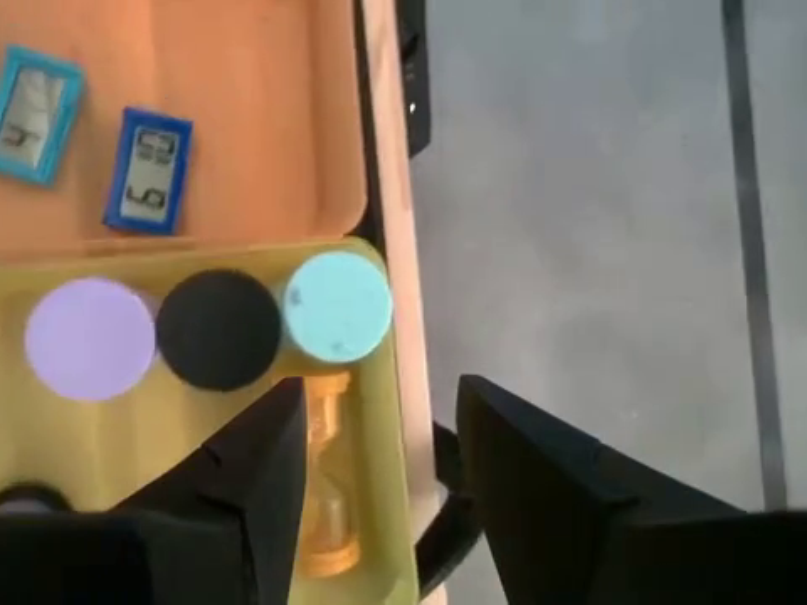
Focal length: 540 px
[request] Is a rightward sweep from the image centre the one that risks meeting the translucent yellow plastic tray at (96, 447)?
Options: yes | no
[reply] no
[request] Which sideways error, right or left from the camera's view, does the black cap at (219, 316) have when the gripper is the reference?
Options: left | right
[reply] left
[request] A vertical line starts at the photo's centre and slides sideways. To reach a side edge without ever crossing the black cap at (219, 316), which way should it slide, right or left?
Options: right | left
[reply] right
